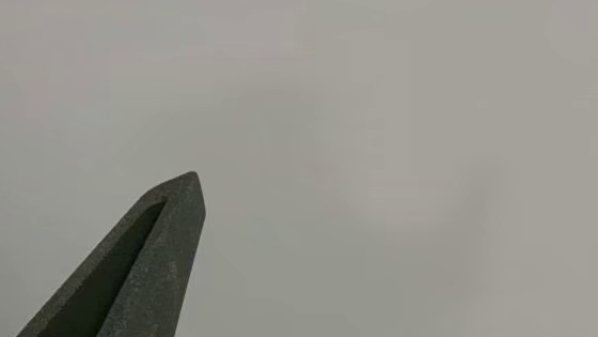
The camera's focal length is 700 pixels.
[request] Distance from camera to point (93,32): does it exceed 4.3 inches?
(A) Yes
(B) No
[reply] (A) Yes
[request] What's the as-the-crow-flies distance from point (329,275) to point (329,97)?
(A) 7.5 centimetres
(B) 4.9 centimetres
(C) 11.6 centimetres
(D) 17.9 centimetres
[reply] (A) 7.5 centimetres
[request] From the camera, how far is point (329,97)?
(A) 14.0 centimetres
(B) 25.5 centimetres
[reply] (B) 25.5 centimetres
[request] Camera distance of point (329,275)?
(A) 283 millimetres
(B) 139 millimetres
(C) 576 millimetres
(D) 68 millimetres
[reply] (A) 283 millimetres
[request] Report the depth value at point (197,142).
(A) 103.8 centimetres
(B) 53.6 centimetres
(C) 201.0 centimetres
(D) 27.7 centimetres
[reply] (D) 27.7 centimetres
